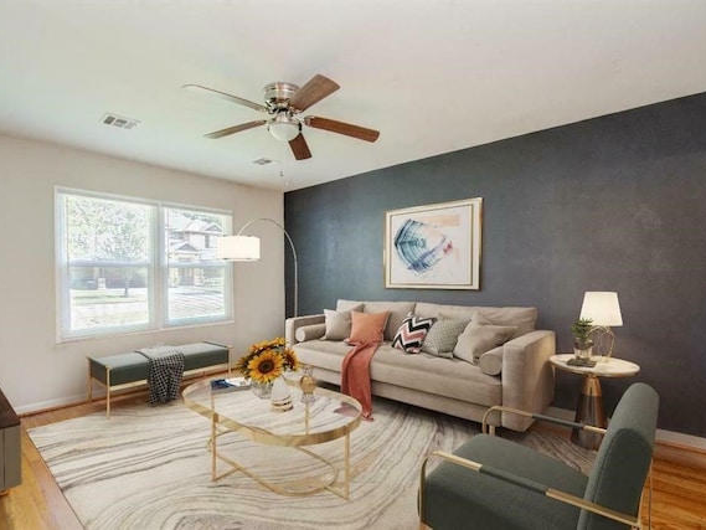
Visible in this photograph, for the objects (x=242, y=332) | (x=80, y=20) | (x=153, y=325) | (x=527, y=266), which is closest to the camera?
(x=80, y=20)

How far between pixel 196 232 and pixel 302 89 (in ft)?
10.5

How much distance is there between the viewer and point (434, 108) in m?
2.97

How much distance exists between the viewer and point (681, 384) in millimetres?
2895

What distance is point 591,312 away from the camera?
9.24 ft

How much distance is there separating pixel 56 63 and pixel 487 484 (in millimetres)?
3181

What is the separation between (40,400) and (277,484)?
2761 millimetres

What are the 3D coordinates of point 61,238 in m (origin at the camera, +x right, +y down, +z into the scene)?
(-2.86, -0.26, 3.71)

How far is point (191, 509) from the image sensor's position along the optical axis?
2098 millimetres

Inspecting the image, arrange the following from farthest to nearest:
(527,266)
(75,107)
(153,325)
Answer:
(153,325)
(527,266)
(75,107)

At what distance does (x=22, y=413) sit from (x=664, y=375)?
5378 millimetres

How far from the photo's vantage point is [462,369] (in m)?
3.05

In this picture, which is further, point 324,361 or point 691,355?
point 324,361

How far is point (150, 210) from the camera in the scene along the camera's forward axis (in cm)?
438

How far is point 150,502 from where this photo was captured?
7.10 ft

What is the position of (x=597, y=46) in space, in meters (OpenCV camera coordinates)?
(1.35, -1.21, 2.18)

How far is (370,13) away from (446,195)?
253 centimetres

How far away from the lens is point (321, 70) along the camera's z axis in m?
2.37

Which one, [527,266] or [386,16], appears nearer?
[386,16]

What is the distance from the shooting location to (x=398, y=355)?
11.5 feet

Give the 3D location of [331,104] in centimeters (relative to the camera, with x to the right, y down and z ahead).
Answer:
(-16, -119, 287)

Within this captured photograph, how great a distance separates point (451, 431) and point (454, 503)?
1.70 meters

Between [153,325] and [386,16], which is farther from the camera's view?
[153,325]
